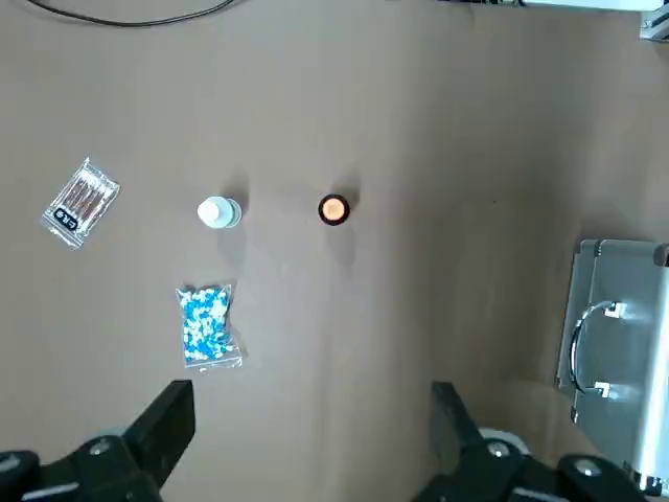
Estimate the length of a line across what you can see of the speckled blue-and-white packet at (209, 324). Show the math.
True span ≈ 13.0 cm
Edges: (205, 288), (214, 366)
Span in the image = sqrt((214 - 205)^2 + (366 - 288)^2) = 79 px
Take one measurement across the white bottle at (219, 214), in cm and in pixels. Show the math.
True span ≈ 4.4 cm
Edges: (219, 197), (219, 228)
Span in the image = 228 - 197 = 31 px
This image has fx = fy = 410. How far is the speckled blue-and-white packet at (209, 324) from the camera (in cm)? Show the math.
Depth = focal length * true span / span in the image = 410 * 13.0 / 79 = 67.5 cm
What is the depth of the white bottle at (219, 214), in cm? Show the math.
Depth = focal length * true span / span in the image = 410 * 4.4 / 31 = 58.2 cm
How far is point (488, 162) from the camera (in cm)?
63.7
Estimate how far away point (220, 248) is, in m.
0.652
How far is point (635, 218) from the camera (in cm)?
64.3
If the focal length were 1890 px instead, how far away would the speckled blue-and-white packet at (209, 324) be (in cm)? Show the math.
Depth = focal length * true span / span in the image = 1890 * 13.0 / 79 = 311.0 cm
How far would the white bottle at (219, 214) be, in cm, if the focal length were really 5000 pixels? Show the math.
Depth = focal length * true span / span in the image = 5000 * 4.4 / 31 = 709.7 cm
